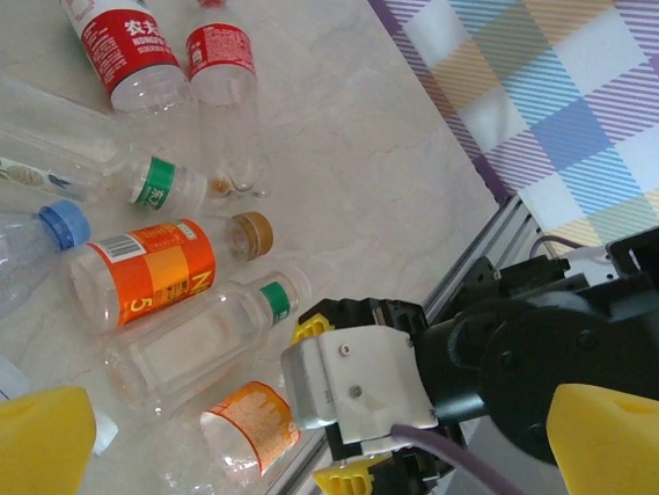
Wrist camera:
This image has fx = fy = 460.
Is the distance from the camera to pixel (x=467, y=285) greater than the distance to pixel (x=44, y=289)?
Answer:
Yes.
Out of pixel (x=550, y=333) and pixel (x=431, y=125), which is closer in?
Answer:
Pixel (x=550, y=333).
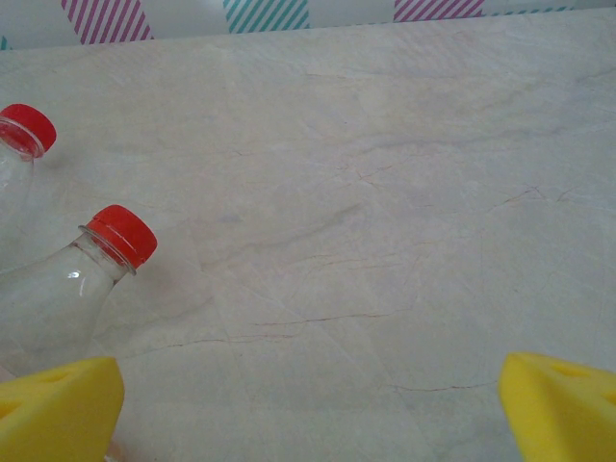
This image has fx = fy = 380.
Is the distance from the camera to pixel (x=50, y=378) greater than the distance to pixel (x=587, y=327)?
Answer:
No.
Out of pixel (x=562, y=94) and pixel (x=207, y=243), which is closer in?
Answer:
Pixel (x=207, y=243).
